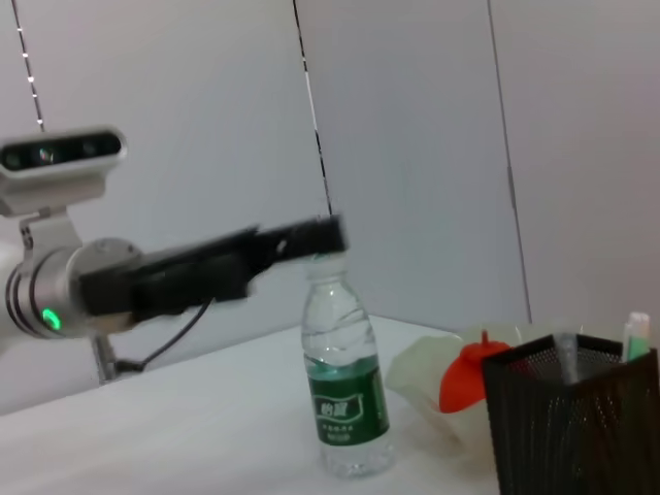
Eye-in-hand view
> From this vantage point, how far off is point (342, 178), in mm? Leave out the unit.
1013
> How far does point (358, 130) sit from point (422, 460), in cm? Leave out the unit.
56.3
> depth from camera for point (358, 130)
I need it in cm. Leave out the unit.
94.5
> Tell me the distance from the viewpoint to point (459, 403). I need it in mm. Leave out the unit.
510
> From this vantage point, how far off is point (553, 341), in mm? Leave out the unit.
407
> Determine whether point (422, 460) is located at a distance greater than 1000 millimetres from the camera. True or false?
False
